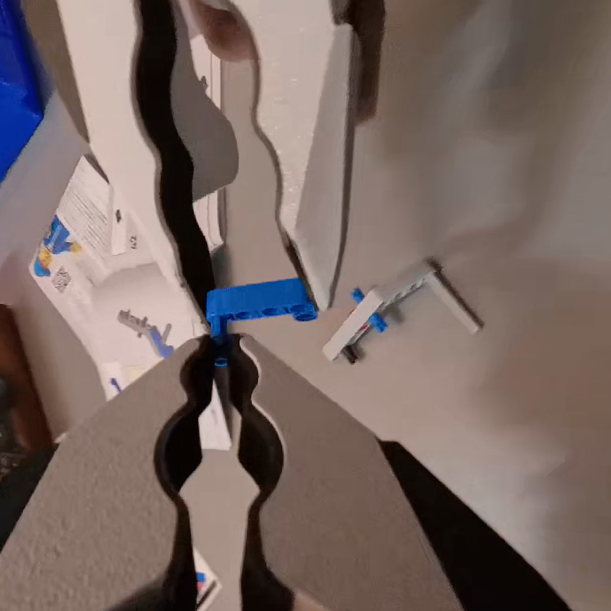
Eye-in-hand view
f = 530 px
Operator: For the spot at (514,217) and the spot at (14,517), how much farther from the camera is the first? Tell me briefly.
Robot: About 17.5 centimeters.
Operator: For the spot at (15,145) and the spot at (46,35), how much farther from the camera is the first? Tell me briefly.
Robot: About 30.6 centimeters.
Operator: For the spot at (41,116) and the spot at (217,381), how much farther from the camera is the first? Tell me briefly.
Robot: About 17.8 centimeters.
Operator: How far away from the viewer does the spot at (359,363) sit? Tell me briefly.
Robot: It's roughly 26.9 centimeters from the lens.
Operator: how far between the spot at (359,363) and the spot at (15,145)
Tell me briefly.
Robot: Approximately 38.1 centimeters.
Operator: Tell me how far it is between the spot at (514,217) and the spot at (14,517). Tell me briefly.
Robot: Roughly 22.5 centimeters.
